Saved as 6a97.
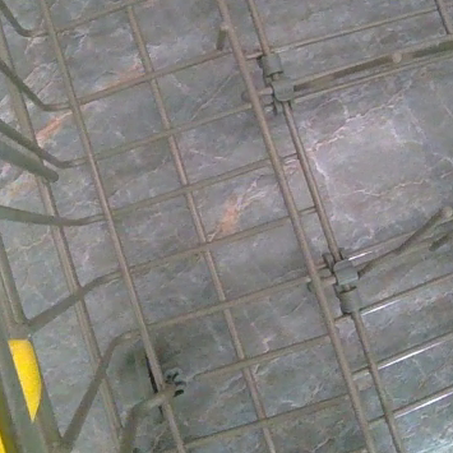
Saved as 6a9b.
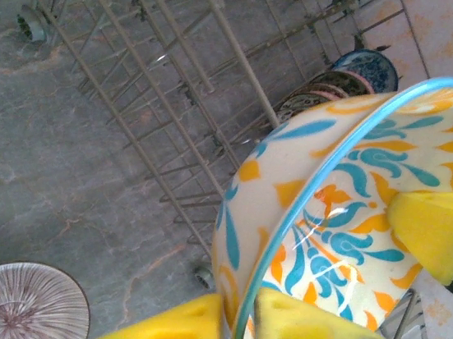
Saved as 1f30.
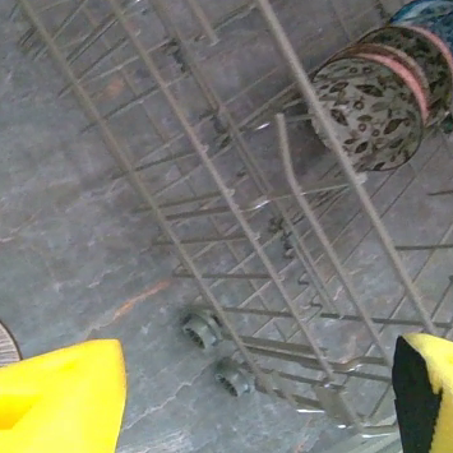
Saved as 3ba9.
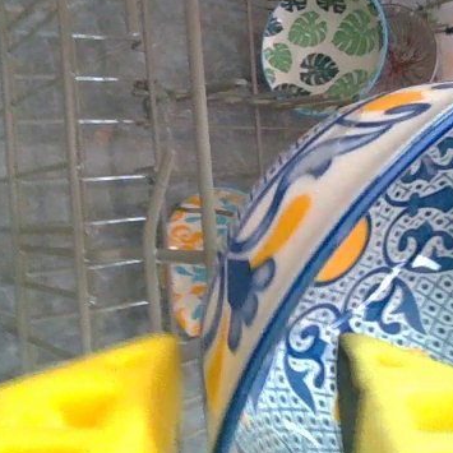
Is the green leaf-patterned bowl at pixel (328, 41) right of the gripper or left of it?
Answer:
Right.
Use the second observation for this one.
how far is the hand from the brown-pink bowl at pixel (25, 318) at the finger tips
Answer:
~29.0cm.
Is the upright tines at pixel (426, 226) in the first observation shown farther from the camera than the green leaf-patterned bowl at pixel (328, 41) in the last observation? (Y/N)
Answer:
N.
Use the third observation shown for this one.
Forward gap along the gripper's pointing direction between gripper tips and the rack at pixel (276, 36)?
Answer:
~14.0cm.
